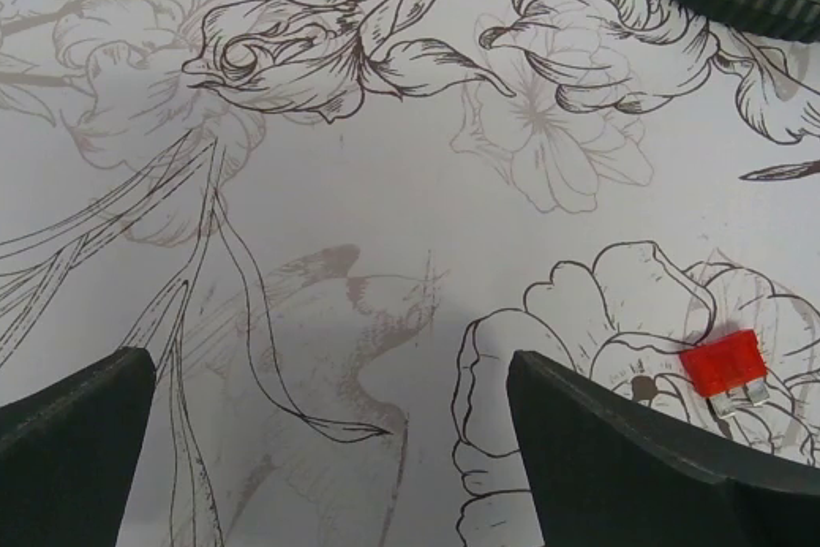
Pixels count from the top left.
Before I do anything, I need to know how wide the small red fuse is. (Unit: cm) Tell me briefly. The small red fuse: about 1.9 cm.
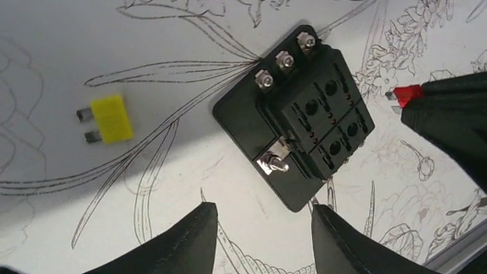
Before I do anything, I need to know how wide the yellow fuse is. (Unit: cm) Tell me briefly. The yellow fuse: about 1.3 cm.
